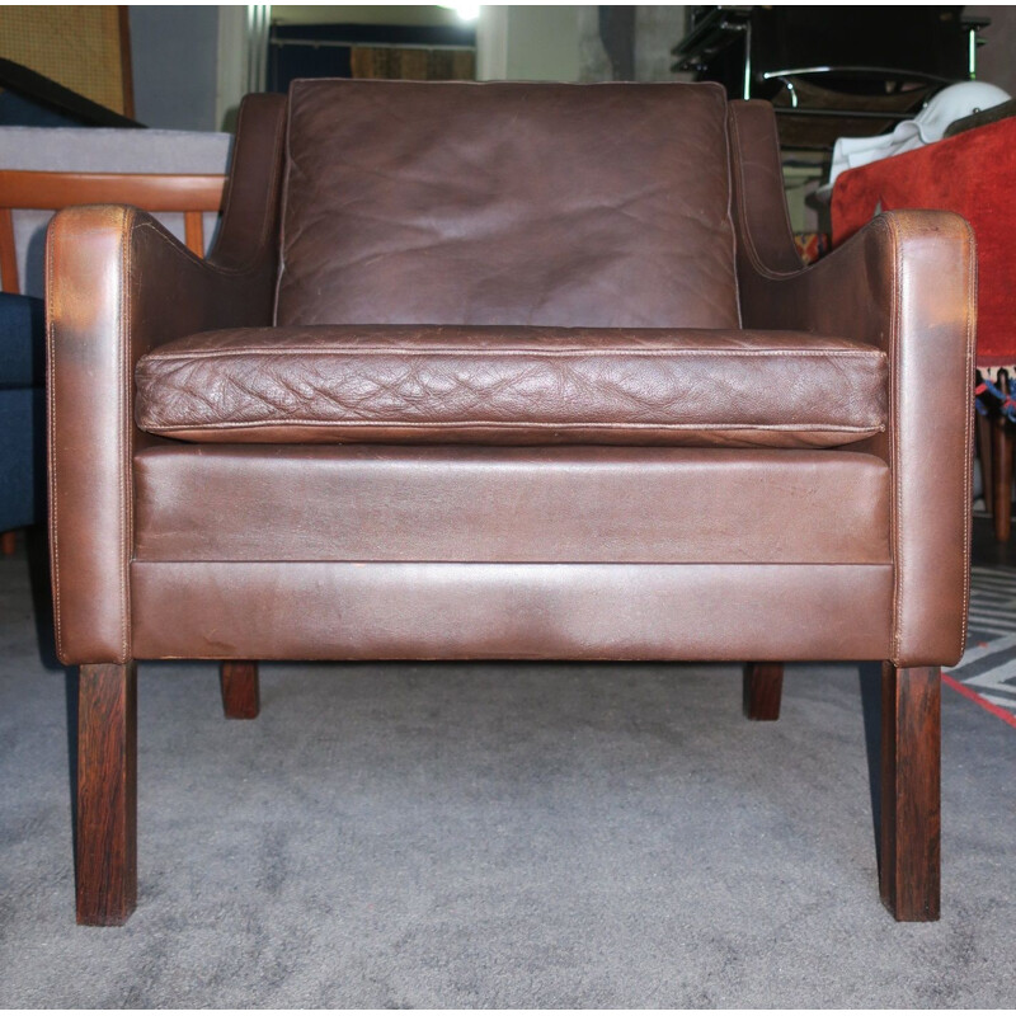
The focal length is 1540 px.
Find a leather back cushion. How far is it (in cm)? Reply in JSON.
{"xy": [506, 206], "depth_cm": 169.5}
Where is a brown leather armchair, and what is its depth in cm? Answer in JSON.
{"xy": [511, 418], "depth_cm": 118.8}
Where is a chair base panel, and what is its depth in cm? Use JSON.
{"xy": [512, 612], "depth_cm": 119.2}
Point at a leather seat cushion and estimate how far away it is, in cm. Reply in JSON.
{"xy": [512, 386], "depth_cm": 118.3}
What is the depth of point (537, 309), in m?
1.655
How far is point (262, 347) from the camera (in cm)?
119.4
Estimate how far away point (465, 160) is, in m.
1.707
